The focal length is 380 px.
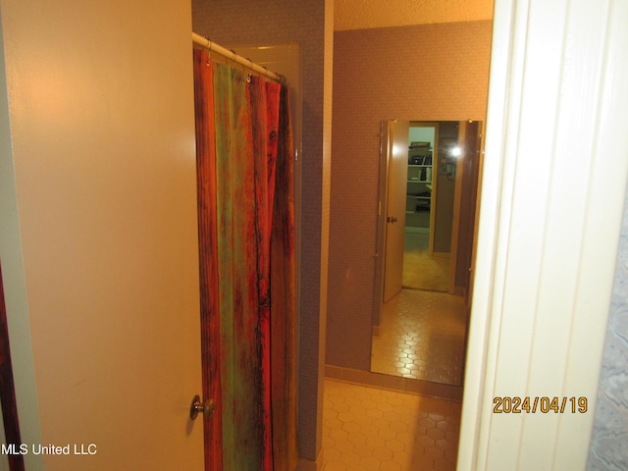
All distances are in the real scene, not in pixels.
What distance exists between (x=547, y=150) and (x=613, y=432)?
1.05 feet

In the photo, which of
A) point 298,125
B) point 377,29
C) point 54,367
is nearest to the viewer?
point 54,367

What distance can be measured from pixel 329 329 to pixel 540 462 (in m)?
2.47

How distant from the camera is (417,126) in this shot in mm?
2533

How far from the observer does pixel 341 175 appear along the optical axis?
270 centimetres

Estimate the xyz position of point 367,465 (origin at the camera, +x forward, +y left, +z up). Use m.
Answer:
(2.04, -0.29, -1.24)

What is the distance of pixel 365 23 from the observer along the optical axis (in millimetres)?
2408

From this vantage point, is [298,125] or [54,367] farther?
[298,125]

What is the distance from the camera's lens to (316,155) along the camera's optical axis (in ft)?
5.79

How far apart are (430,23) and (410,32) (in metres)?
0.13

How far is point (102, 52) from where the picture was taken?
2.10 feet

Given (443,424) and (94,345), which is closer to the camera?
(94,345)

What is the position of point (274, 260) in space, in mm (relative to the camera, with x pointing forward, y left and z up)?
(1677, 176, -111)

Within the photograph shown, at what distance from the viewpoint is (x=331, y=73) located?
1808 mm

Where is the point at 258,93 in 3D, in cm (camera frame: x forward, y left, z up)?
(141, 21, 53)

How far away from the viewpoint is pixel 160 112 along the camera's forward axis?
79 cm

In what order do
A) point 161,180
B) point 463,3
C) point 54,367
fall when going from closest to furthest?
point 54,367
point 161,180
point 463,3

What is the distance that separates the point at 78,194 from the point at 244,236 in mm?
792

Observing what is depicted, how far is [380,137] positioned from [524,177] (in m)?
2.30

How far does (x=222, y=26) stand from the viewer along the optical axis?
6.09 feet

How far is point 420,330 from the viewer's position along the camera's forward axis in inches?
109

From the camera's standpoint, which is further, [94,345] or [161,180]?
[161,180]

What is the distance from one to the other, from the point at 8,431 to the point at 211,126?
84cm
